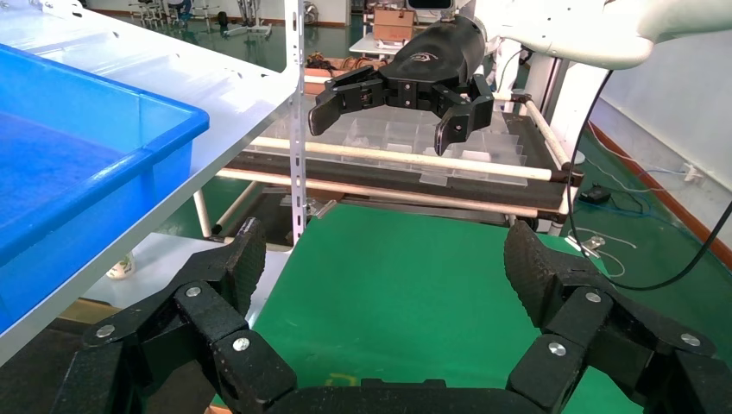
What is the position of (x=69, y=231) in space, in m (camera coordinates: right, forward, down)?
(-0.190, 0.238, 0.013)

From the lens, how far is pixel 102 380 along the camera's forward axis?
0.259 ft

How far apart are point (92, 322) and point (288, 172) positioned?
0.562 meters

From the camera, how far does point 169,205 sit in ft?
1.099

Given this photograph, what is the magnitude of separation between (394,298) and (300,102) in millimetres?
360

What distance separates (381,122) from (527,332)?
2.733 ft

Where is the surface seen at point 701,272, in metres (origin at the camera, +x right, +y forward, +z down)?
(1.795, 1.998, 0.326)

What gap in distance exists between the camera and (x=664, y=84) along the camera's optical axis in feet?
8.496

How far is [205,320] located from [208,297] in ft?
0.035

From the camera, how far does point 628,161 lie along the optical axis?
2.806 m

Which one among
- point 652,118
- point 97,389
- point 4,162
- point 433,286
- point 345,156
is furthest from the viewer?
point 652,118

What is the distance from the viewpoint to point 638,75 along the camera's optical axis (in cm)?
284.1

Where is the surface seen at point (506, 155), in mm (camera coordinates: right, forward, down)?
(388, 1044, -156)

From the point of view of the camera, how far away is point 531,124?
4.332ft

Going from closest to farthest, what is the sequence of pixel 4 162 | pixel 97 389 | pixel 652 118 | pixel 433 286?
pixel 97 389 → pixel 4 162 → pixel 433 286 → pixel 652 118

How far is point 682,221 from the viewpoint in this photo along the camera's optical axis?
2310mm

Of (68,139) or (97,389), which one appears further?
(68,139)

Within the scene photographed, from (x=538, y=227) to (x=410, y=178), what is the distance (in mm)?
367

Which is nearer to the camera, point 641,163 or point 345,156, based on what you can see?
point 345,156

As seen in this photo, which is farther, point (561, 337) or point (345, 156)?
point (345, 156)

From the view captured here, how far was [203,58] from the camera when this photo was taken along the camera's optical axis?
60.4cm

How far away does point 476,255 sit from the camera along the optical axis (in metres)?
0.716

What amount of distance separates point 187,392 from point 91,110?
385 mm
